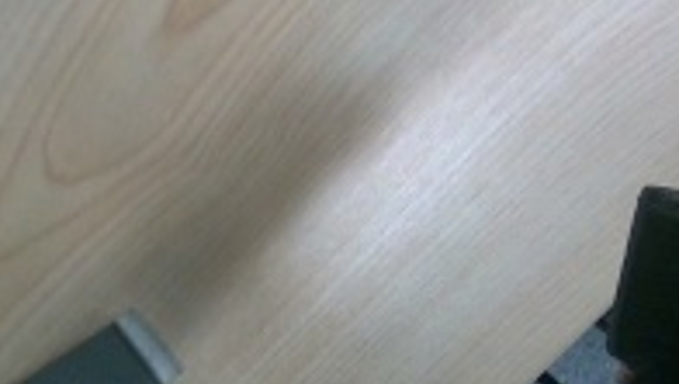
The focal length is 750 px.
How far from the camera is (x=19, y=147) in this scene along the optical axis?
16.1cm

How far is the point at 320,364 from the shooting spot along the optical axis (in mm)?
184

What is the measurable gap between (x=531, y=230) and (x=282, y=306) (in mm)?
60

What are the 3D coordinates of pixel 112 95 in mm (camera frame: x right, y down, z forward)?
(-51, -22, 162)

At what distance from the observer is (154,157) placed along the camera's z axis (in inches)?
6.54

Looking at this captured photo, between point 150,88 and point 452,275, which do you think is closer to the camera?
point 150,88

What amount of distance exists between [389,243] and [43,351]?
0.087m

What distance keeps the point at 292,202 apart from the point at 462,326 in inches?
2.02

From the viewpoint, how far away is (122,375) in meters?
0.175

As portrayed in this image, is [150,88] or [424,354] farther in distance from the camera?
[424,354]

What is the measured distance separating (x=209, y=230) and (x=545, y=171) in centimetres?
7.8

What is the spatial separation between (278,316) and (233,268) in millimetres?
16

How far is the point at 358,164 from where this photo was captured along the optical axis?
0.174 meters

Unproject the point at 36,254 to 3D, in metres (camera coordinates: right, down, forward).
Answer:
(-0.071, 0.015, 0.167)

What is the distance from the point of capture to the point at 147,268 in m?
0.172

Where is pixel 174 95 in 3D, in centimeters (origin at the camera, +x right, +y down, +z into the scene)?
(-3.7, -2.2, 16.4)

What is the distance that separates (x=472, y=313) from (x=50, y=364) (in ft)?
0.334

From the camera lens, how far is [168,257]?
172 mm

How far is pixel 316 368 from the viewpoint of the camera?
18.4 centimetres

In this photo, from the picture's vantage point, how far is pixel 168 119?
0.165 m
